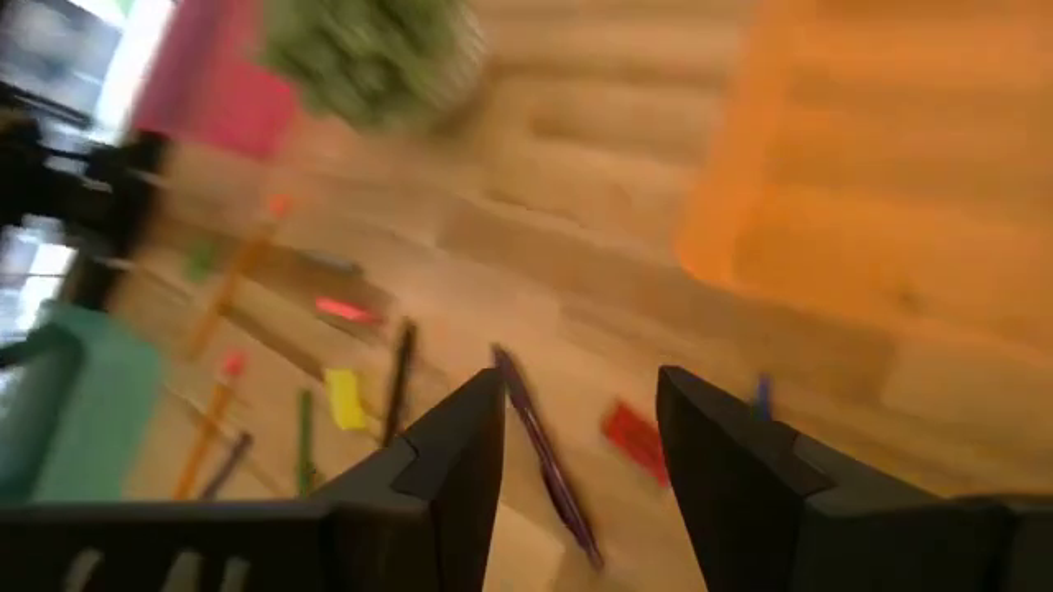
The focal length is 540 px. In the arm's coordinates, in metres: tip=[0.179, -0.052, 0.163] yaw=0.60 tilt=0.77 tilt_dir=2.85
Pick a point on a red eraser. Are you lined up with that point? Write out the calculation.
Red eraser: at (630, 430)
Spot straight below the gripper: (752, 403)
Offset right in the image ≈ -0.062 m
Offset up in the image ≈ -0.013 m
Image right, in the arm's axes = (cos(yaw), sin(yaw)) = (cos(0.60), sin(0.60)) = (0.825, 0.565)
Image up, in the arm's axes = (-sin(yaw), cos(yaw)) = (-0.565, 0.825)
Move = offset right · image right + offset up · image up = -0.062 · (0.825, 0.565) + (-0.013) · (-0.565, 0.825) = (-0.044, -0.046) m
New position = tip + move = (0.179, -0.052) + (-0.044, -0.046) = (0.135, -0.098) m
Distance to move = √((-0.044)² + (-0.046)²) = 0.064 m
Lined up (within 0.02 m)? 0.064 ≥ 0.02, so no
